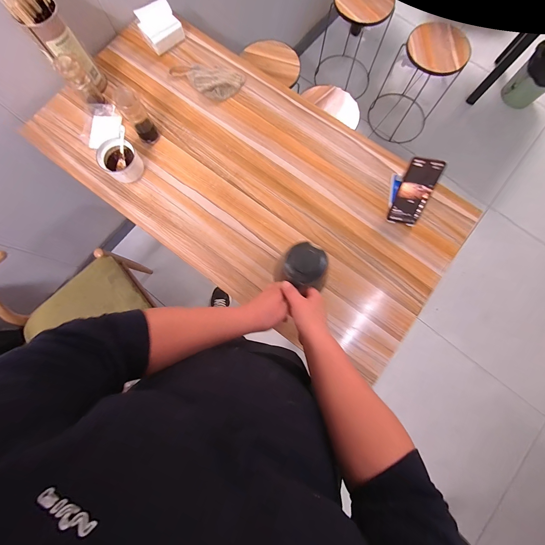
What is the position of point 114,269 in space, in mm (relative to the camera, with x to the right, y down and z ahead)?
(-577, -11, 953)

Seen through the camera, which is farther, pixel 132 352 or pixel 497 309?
pixel 497 309

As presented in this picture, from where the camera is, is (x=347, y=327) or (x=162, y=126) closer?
(x=347, y=327)

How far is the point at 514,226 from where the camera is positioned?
1411mm

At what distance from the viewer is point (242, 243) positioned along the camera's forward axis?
0.685 meters

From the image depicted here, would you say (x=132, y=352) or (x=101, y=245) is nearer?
(x=132, y=352)

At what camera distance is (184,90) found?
2.537ft

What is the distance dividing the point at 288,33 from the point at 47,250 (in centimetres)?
171.5

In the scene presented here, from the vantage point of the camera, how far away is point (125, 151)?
686mm

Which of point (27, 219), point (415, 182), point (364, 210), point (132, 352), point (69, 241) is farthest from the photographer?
point (69, 241)

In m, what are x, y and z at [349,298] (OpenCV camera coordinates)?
(0.196, 0.066, 0.668)

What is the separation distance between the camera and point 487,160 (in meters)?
1.639

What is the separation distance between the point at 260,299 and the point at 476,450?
4.951 feet

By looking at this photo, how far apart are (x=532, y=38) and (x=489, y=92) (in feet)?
1.057

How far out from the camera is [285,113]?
0.781m

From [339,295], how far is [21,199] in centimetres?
125.7

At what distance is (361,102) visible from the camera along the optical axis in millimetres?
1644

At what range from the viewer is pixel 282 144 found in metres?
0.755

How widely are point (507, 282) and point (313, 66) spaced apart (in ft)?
5.372

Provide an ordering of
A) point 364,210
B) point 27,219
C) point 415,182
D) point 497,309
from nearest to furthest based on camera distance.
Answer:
point 415,182, point 364,210, point 27,219, point 497,309

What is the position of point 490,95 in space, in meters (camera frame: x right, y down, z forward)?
(1.321, -1.070, 1.582)

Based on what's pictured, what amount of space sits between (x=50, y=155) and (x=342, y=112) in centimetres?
103.0

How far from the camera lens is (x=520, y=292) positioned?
1.317m
